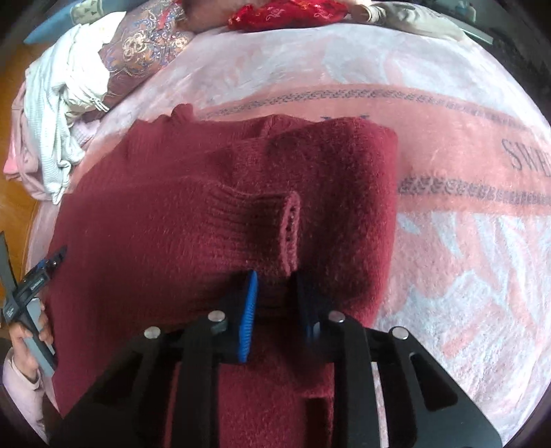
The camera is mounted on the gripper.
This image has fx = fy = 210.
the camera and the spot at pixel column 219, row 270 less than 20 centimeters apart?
Yes

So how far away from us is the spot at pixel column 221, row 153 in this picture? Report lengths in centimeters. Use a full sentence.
Seen from the camera, the spot at pixel column 221, row 153 lies at a depth of 14.7 centimeters.

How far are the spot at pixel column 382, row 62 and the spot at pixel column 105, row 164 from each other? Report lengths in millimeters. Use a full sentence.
The actual distance between the spot at pixel column 382, row 62 and the spot at pixel column 105, row 164 is close to 415 millimeters.

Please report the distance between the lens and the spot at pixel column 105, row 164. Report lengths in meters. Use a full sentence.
The depth of the spot at pixel column 105, row 164 is 0.230 meters.

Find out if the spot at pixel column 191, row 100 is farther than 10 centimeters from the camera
Yes

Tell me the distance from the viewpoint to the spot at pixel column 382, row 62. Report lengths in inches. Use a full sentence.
The spot at pixel column 382, row 62 appears at a camera distance of 7.3 inches.

